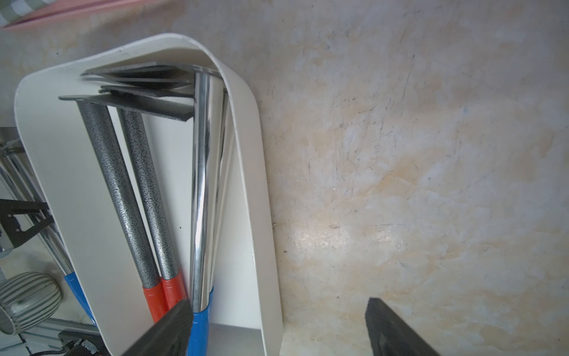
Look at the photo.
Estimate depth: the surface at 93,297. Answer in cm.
26.4cm
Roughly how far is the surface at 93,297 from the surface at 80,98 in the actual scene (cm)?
23.5cm
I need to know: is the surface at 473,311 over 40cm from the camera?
nope
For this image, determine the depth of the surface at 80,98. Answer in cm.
18.6cm
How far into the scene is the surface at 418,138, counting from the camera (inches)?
7.2in
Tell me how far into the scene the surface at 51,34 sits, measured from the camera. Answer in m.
0.268m
